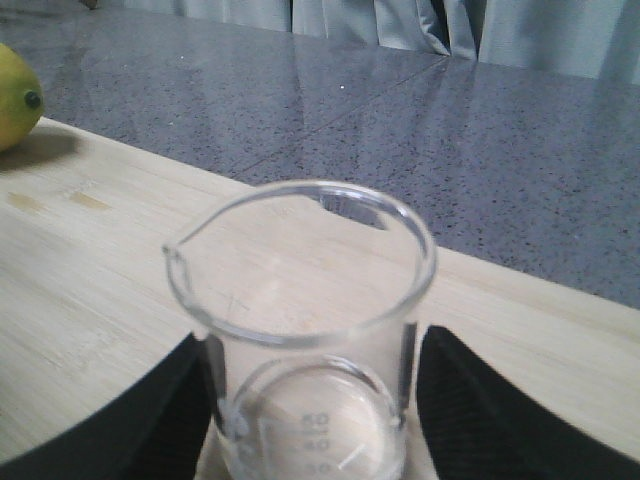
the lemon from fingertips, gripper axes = left: 14.6 cm, up: 4.9 cm, forward: 15.3 cm
